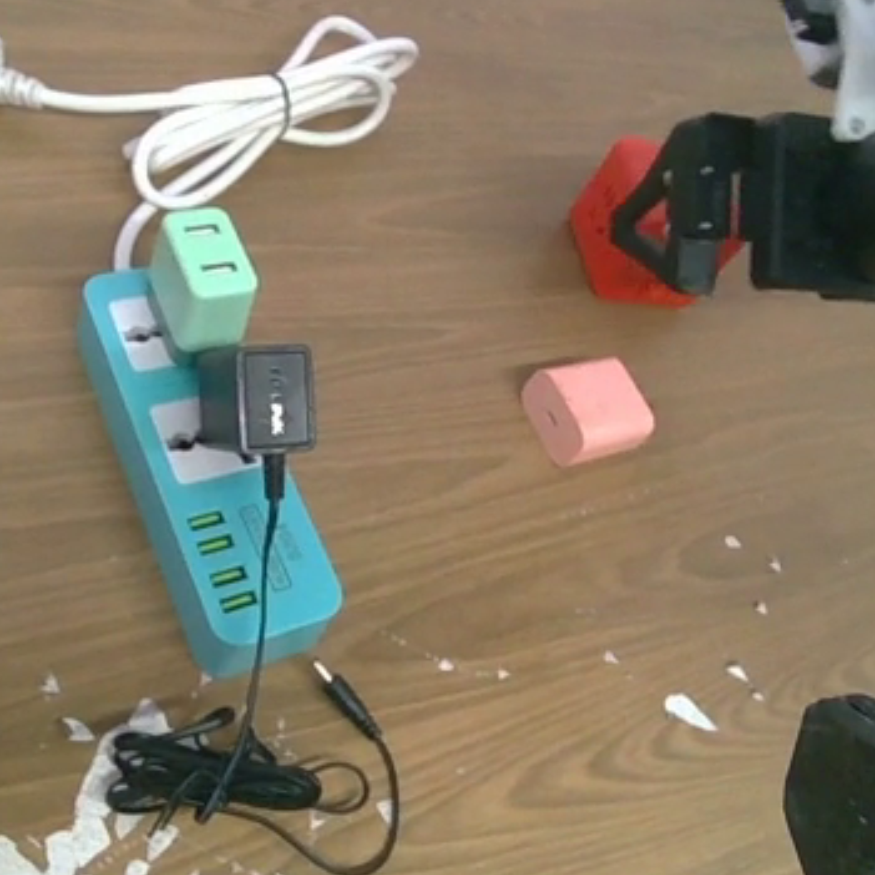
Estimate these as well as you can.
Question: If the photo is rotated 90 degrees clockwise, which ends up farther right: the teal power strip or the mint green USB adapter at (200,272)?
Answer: the mint green USB adapter

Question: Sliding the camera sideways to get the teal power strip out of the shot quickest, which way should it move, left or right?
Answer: right

